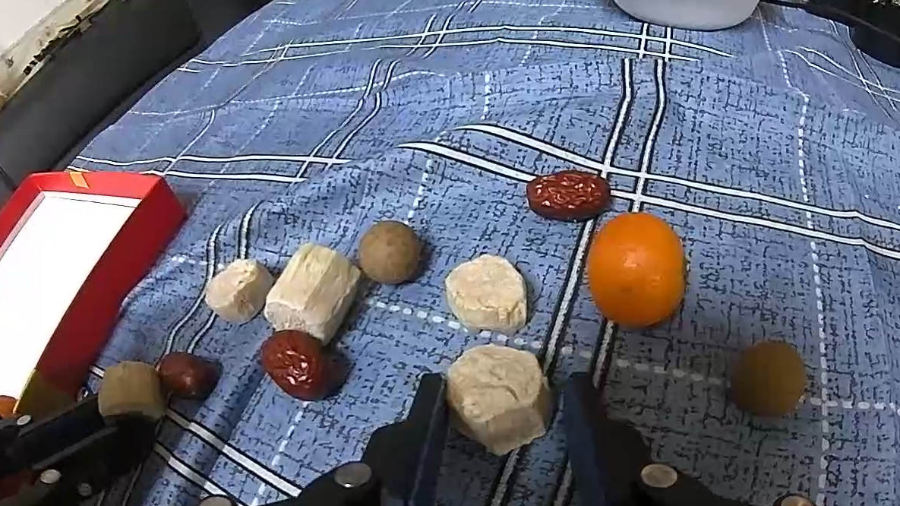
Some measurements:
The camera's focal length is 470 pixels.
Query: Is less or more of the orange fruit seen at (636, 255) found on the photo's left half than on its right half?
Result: less
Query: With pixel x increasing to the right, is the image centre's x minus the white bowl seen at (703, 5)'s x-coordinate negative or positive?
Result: negative
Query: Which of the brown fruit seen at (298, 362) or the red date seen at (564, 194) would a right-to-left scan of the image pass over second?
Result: the brown fruit
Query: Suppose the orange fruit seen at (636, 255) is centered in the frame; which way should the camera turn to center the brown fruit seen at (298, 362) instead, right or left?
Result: left
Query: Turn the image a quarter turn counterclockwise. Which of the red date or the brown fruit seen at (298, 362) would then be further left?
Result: the red date
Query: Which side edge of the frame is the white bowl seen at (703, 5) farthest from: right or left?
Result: left
